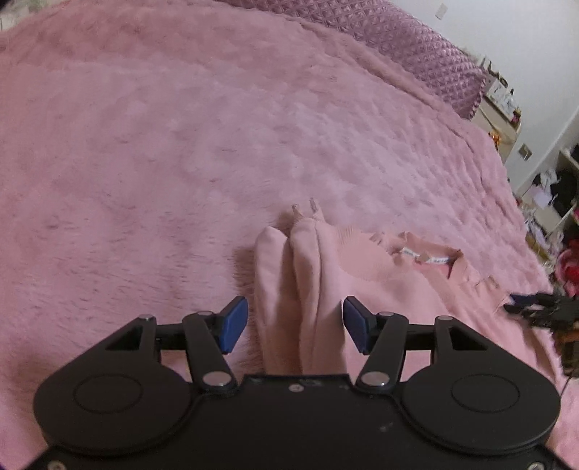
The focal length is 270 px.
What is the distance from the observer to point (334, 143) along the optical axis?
19.85 inches

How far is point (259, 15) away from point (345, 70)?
352 mm

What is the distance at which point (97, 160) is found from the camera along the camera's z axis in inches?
8.85

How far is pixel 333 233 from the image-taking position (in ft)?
0.749

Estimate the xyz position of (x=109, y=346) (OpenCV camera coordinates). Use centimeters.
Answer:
(-6.4, 3.7, 7.0)

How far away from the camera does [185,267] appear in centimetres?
20.4

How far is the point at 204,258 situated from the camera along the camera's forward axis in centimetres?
21.9

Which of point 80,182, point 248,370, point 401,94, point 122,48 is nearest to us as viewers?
point 248,370

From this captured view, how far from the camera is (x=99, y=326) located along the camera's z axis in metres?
0.140

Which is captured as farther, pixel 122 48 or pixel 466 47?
pixel 466 47

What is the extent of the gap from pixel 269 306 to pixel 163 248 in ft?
0.332

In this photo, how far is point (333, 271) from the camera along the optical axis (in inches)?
7.12

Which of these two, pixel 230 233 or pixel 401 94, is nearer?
pixel 230 233

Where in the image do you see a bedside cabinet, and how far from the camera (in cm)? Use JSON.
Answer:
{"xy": [503, 128], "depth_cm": 119.0}

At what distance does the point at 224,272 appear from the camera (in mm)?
219

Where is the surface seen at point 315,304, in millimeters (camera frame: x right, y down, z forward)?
(11, 42, 165)

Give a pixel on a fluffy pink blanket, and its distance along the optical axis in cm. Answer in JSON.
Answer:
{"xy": [180, 144], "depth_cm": 30.0}

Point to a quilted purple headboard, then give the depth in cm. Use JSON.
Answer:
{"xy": [415, 47], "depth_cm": 95.5}

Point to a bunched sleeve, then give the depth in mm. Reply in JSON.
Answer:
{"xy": [289, 274], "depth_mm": 207}

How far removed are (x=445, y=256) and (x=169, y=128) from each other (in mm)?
452

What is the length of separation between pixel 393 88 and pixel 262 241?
3.350ft
